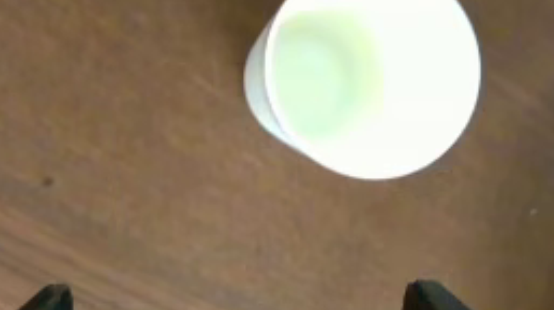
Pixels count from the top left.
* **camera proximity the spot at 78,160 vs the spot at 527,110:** spot at 78,160
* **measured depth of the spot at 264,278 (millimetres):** 320
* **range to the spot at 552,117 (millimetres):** 355
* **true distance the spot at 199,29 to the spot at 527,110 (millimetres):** 168
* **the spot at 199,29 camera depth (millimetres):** 308
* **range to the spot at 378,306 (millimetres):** 334
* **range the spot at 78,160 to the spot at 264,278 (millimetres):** 97
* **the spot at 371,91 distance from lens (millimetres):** 319
